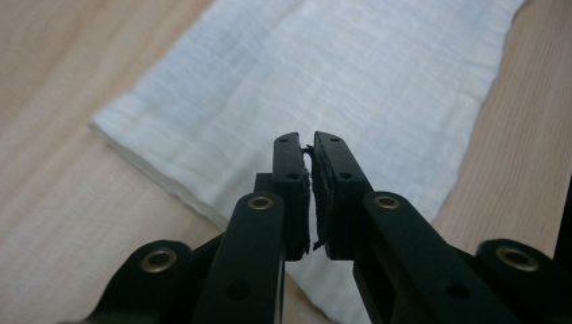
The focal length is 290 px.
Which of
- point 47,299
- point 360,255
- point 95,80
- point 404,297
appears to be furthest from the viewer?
point 95,80

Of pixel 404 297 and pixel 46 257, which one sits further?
pixel 46 257

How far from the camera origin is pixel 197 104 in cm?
14.0

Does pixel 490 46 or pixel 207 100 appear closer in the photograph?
pixel 207 100

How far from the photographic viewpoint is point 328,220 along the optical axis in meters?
0.08

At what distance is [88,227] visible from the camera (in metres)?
0.11

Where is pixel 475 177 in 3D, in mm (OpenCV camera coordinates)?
(98, 8, 150)

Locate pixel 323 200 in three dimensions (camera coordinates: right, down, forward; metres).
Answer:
(0.011, 0.012, 0.091)

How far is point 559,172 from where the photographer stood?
160 mm

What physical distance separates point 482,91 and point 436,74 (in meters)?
0.03

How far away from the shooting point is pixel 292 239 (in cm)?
8.3

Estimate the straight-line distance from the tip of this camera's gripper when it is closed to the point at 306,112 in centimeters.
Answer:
4.5

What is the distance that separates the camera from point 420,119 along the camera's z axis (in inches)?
6.20

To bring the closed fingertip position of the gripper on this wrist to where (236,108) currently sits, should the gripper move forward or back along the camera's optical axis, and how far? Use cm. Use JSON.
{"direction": "forward", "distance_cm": 3.1}

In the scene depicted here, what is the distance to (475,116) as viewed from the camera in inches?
6.46

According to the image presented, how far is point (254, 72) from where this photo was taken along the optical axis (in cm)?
15.1

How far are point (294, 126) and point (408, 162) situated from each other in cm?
6.0

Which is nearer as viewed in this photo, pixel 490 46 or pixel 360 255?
pixel 360 255

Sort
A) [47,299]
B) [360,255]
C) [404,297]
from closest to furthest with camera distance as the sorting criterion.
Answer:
[404,297], [360,255], [47,299]

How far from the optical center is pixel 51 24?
0.471ft

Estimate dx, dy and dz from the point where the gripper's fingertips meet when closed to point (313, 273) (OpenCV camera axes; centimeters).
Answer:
(0.2, 4.4, 0.9)

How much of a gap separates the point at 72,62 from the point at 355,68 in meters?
0.14

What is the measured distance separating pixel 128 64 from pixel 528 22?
0.26 metres

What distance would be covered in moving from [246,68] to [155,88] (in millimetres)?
45

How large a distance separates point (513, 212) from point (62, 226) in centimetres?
20.4

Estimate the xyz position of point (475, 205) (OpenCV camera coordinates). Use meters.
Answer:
(0.094, 0.022, 0.144)

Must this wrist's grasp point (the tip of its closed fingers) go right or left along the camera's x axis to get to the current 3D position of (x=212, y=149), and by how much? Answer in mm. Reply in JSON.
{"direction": "left", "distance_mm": 43}
